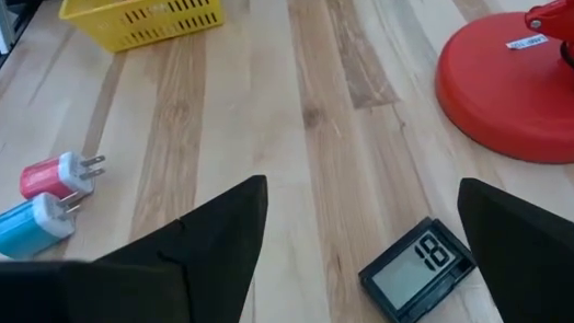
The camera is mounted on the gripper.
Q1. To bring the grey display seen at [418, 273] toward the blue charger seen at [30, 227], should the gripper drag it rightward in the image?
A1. no

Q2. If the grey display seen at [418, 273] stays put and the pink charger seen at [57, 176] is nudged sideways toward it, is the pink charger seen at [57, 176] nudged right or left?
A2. right

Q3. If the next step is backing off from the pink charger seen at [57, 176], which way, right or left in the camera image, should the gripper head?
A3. right

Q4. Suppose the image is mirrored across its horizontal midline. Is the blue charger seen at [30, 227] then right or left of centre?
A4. left

